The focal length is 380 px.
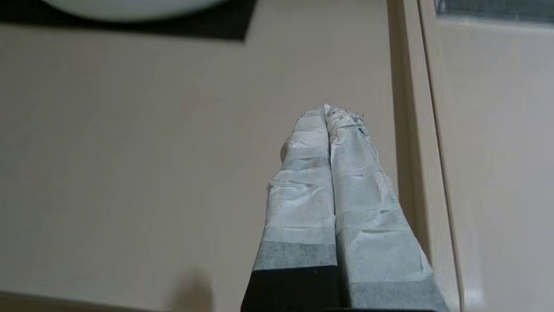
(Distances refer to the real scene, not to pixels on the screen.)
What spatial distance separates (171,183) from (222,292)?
3.72 inches

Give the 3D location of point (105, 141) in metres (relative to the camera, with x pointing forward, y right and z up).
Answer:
(0.322, -0.143, 0.012)

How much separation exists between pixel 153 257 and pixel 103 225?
1.88 inches

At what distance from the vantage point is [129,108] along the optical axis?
13.41 inches

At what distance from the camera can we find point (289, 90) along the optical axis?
343 mm

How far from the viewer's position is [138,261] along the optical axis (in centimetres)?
26.6

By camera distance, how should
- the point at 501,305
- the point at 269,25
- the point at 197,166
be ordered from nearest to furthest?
the point at 501,305 → the point at 197,166 → the point at 269,25

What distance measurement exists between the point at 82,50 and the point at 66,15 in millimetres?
66

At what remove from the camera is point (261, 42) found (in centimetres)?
37.9

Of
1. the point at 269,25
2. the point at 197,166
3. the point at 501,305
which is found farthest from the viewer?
the point at 269,25

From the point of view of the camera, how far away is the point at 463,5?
0.358 m

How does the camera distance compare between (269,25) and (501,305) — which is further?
(269,25)

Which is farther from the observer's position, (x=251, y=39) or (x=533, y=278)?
(x=251, y=39)

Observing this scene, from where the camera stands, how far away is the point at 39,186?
30.1 cm

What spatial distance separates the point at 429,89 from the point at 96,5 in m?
0.339

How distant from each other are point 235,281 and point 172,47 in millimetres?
240

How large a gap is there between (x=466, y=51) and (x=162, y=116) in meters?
0.293

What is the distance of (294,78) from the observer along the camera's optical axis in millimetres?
351

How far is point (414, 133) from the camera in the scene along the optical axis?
0.291 m

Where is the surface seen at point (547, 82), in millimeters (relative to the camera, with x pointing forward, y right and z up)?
(329, 248, 67)

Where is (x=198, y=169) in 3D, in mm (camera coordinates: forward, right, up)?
(304, -62, -11)

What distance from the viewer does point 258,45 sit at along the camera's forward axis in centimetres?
37.7

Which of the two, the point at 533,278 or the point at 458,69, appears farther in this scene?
the point at 458,69
